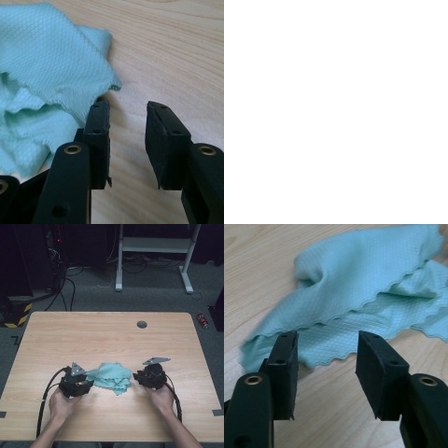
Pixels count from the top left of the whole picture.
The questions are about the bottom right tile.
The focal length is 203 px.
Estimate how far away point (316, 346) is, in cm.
15.5
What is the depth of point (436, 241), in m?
0.18
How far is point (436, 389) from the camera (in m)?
0.07
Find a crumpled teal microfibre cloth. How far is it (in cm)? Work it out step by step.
Location: (371, 298)
Edge pixels: (332, 236), (356, 352)
Size in the image = √((356 − 332)² + (352 − 236)²) = 118 px
Physical size ≈ 9.2 cm
Depth = focal length × physical size / size in the image = 203 × 9.2 / 118 = 15.8 cm
